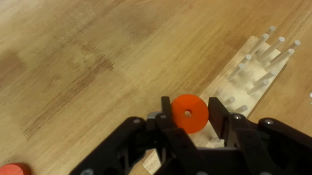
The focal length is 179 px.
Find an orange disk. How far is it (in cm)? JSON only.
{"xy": [192, 123], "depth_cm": 16.5}
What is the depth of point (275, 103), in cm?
21.9
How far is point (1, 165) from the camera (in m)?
0.197
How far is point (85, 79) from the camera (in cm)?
23.3
